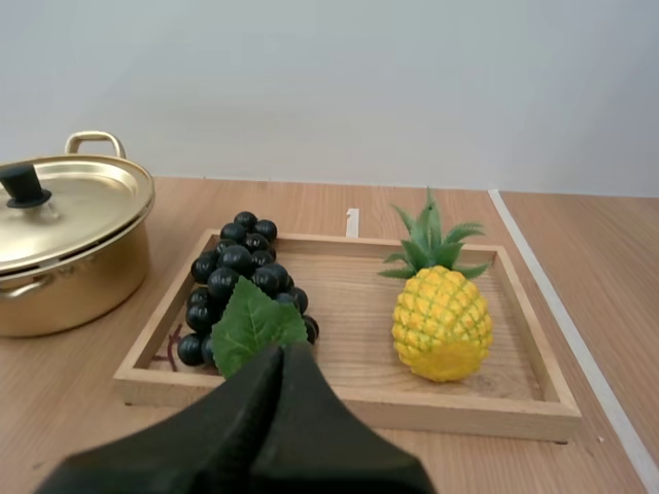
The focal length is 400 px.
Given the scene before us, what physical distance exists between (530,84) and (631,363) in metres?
0.28

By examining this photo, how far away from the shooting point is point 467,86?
0.41 meters

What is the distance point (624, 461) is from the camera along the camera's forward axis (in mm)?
217

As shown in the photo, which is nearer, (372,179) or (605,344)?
(605,344)

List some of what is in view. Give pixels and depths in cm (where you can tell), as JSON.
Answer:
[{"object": "green leaf", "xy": [255, 327], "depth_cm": 22.4}, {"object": "wooden tray", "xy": [350, 407]}]

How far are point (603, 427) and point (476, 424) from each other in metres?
0.08

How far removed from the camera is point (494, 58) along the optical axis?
392 millimetres

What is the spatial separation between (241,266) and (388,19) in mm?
287

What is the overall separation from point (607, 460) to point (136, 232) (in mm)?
334

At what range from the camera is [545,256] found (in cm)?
36.9

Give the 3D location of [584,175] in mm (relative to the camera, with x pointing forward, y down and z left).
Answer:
(457, -88, -291)

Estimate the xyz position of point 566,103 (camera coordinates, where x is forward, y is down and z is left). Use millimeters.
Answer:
(413, -154, -245)

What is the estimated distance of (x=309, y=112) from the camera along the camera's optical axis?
43.8 centimetres

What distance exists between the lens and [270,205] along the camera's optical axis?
0.44m

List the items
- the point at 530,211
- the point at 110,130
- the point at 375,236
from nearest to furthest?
the point at 375,236 → the point at 530,211 → the point at 110,130

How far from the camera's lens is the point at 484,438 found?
0.23m

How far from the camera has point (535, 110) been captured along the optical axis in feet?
1.38

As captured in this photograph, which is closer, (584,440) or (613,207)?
(584,440)
